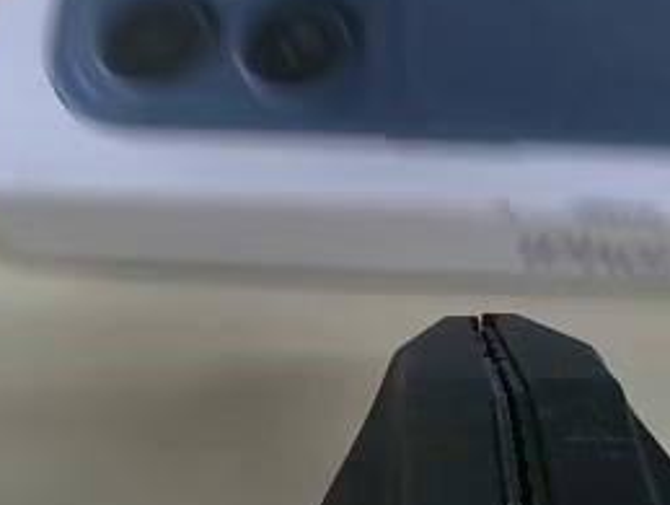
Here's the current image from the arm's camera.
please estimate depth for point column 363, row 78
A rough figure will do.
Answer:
117mm
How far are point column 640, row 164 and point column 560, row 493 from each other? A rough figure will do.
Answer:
55mm
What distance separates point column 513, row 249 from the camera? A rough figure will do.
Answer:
116mm
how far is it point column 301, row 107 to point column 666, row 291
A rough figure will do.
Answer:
49mm
